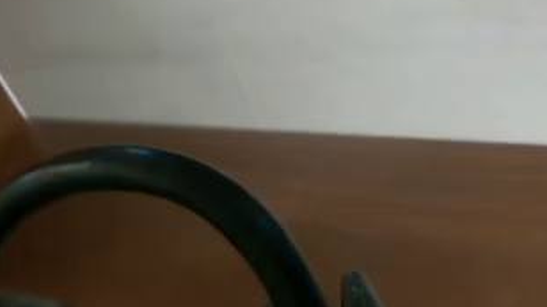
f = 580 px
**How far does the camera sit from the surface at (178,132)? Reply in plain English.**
The surface at (178,132) has a depth from the camera of 87.8 cm.

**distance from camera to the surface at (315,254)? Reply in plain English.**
Along the camera's viewing axis, the surface at (315,254) is 58.8 cm out.

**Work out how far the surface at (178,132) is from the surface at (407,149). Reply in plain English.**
The distance of the surface at (178,132) from the surface at (407,149) is about 36.6 cm.

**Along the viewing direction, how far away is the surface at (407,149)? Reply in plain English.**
The distance between the lens and the surface at (407,149) is 66.3 cm.

